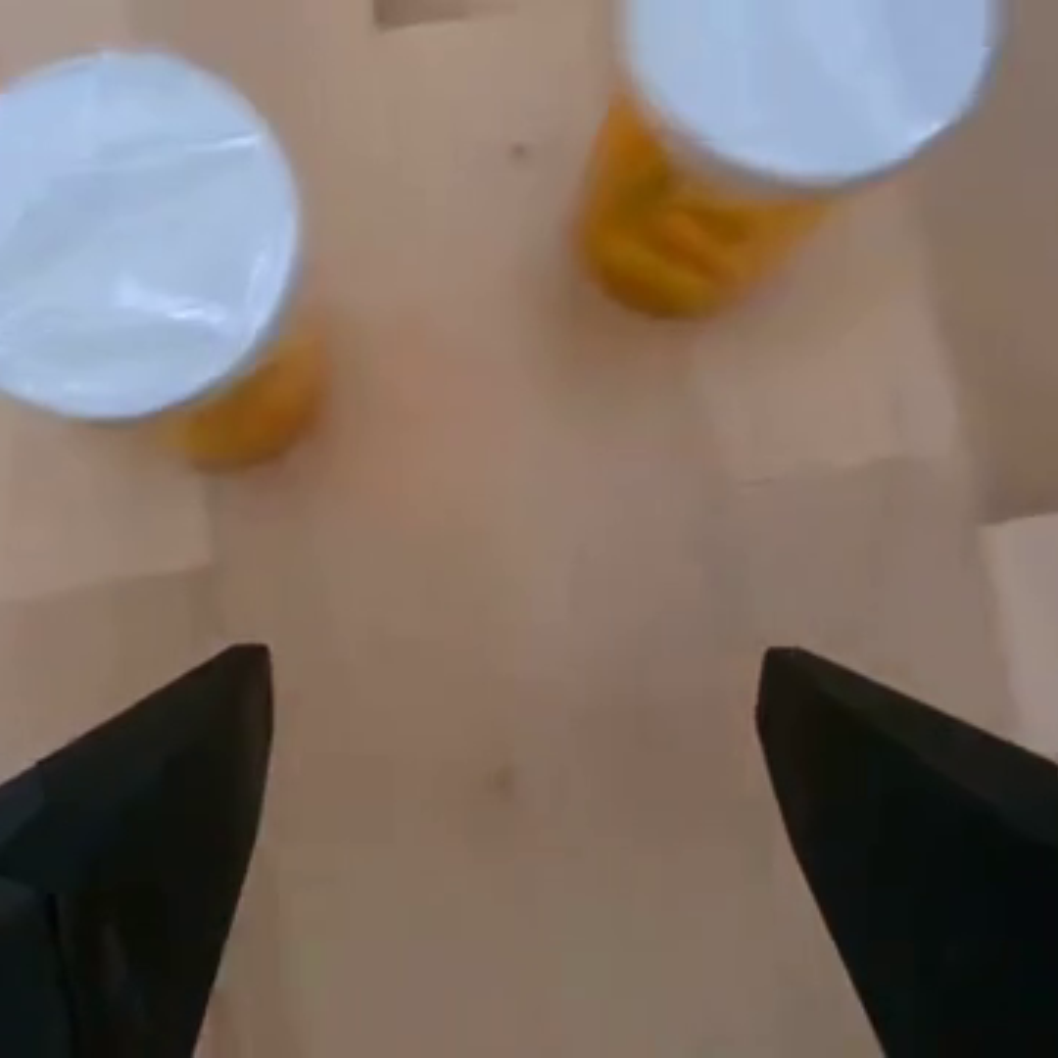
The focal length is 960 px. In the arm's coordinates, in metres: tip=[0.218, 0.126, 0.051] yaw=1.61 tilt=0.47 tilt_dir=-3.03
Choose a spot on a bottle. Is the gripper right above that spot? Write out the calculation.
Bottle: at (792, 92)
Going straight down, the gripper lands at: (515, 670)
Gap right in the picture: about 0.033 m
Gap up in the picture: about 0.074 m
Picture right, in the arm's axes = (cos(yaw), sin(yaw)) = (cos(1.61), sin(1.61)) = (-0.039, 0.999)
Picture up, in the arm's axes = (-sin(yaw), cos(yaw)) = (-0.999, -0.039)
Move = gap right * picture right + gap up * picture up = 0.033 * (-0.039, 0.999) + 0.074 * (-0.999, -0.039) = (-0.075, 0.030) m
Target = tip + move = (0.218, 0.126) + (-0.075, 0.030) = (0.143, 0.156) m
Distance to move = sqrt((-0.075)^2 + 0.030^2) = 0.081 m
Lined up (within 0.02 m)? 0.081 >= 0.02, so no
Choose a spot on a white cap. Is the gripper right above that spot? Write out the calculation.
White cap: at (113, 201)
Going straight down, the gripper lands at: (515, 670)
Gap right in the picture: about -0.050 m
Gap up in the picture: about 0.058 m
Picture right, in the arm's axes = (cos(yaw), sin(yaw)) = (cos(1.61), sin(1.61)) = (-0.039, 0.999)
Picture up, in the arm's axes = (-sin(yaw), cos(yaw)) = (-0.999, -0.039)
Move = gap right * picture right + gap up * picture up = -0.050 * (-0.039, 0.999) + 0.058 * (-0.999, -0.039) = (-0.056, -0.052) m
Target = tip + move = (0.218, 0.126) + (-0.056, -0.052) = (0.162, 0.074) m
Distance to move = sqrt((-0.056)^2 + (-0.052)^2) = 0.076 m
Lined up (within 0.02 m)? 0.076 >= 0.02, so no
